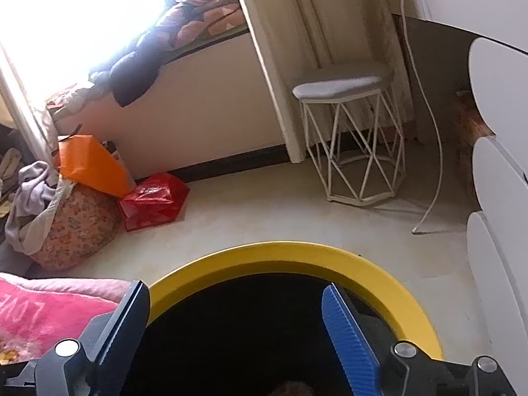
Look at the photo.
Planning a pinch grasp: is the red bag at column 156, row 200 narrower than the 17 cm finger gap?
no
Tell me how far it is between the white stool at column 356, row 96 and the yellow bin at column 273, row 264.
71.5 cm
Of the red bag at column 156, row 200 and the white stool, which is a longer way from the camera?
the red bag
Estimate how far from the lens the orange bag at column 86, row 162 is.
137.7 cm
